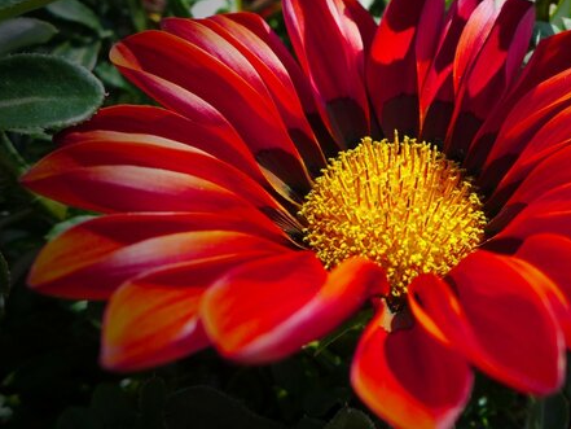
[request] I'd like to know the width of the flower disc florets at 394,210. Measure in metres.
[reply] I'd say 0.022 meters.
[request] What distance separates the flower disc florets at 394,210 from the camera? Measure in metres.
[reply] 0.158 meters, roughly.
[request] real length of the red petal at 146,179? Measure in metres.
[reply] About 0.030 meters.
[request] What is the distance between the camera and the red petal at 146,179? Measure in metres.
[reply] 0.131 meters or so.
